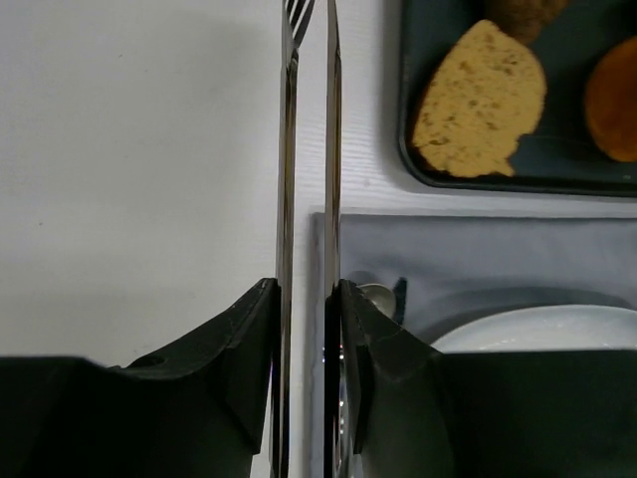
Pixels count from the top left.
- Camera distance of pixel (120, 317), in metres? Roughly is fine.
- 0.27 metres
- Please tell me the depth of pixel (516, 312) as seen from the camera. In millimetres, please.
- 313 millimetres
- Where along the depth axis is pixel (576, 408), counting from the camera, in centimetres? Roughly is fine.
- 3 centimetres
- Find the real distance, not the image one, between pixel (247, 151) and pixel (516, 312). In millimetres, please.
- 246 millimetres
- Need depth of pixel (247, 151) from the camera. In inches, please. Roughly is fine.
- 11 inches
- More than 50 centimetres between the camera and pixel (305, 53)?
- No
